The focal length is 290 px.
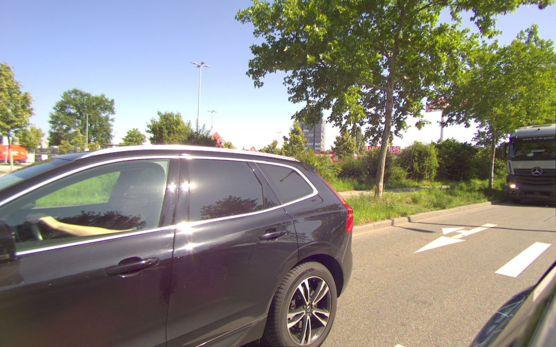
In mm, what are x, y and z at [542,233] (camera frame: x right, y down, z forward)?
(6534, 1496, 7011)

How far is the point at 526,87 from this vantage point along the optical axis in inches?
668

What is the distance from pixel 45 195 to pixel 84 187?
169mm

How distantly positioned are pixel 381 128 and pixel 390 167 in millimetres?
14385

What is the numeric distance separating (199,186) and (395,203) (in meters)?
10.1

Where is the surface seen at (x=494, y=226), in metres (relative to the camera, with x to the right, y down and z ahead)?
(6.03, 1.48, 7.88)

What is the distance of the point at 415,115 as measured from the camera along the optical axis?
43.4ft

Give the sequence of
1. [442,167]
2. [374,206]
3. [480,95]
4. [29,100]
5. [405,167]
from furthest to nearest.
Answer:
[442,167]
[405,167]
[480,95]
[29,100]
[374,206]

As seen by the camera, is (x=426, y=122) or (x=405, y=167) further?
(x=405, y=167)

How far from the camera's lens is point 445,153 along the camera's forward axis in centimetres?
3113

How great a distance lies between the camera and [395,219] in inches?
318

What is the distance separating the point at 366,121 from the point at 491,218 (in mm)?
6877

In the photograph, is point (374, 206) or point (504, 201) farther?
point (504, 201)

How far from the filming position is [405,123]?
12.8 m

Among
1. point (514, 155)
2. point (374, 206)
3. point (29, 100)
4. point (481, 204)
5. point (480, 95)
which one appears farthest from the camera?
point (480, 95)

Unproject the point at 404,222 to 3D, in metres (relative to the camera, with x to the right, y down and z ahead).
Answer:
(3.78, 1.46, 8.35)

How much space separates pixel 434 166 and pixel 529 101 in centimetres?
918

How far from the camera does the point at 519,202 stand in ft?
48.0

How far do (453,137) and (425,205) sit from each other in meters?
31.4

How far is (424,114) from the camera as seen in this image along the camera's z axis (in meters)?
13.5

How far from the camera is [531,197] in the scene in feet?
44.7

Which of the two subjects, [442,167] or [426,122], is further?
[442,167]

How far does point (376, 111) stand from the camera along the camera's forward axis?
13721mm
